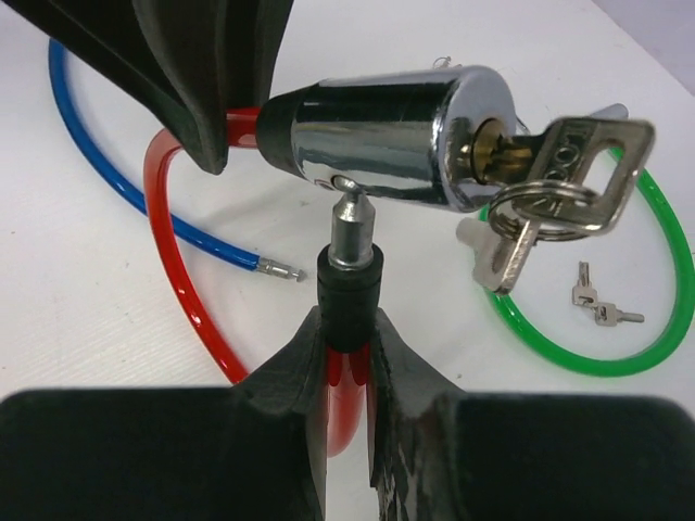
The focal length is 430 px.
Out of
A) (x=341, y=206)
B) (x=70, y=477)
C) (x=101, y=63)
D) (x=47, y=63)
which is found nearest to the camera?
(x=70, y=477)

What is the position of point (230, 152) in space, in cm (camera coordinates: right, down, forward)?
(-9.8, -9.2, 34.4)

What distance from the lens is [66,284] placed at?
0.939 feet

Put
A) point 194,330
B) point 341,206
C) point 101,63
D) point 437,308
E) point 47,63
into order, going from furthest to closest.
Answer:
1. point 47,63
2. point 437,308
3. point 194,330
4. point 101,63
5. point 341,206

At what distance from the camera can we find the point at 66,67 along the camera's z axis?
0.36 meters

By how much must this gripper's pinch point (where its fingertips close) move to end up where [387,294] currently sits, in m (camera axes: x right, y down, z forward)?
(0.027, 0.003, 0.163)

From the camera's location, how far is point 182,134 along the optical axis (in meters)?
0.14

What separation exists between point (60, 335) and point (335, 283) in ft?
0.84

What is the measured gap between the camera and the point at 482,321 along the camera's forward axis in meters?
0.31

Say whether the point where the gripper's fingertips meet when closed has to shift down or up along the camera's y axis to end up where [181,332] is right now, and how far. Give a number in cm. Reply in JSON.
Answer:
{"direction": "down", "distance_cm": 2.6}

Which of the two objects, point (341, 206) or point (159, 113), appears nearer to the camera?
point (341, 206)

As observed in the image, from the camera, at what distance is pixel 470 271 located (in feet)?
1.07

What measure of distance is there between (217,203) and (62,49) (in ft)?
0.66

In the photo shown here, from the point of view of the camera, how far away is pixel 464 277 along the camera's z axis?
1.067ft

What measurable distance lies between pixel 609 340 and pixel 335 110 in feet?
1.05

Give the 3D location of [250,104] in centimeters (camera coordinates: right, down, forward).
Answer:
(-3.1, -4.9, 12.9)

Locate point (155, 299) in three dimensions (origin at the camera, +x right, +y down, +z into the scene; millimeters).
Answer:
(-134, 23, 290)

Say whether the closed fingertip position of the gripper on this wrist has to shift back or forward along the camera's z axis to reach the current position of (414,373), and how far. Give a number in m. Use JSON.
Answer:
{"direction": "back", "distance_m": 0.062}

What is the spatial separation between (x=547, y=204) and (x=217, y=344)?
247 mm

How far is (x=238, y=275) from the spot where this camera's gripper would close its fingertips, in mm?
174

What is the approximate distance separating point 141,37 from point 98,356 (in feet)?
0.76

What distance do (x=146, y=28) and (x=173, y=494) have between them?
8.3 cm

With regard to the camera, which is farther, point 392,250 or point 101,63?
point 392,250

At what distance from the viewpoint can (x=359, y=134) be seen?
0.08 m

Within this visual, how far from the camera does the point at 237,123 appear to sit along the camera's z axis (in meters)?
0.13

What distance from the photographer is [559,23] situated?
46.4 centimetres
